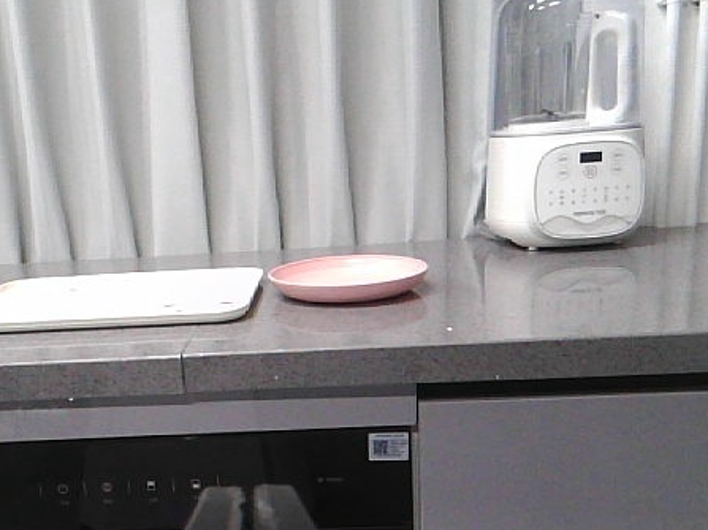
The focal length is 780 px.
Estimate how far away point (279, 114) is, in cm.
132.4
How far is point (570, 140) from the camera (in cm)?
109.1
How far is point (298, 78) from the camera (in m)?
1.31
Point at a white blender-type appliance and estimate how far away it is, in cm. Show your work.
Position in the image: (564, 155)
Endpoints: (493, 121), (639, 121)
Size in the image = 639 - 493 = 146 px
Real size ≈ 21.5 cm
Depth = focal length × real size / size in the image = 780 × 21.5 / 146 = 114.9 cm
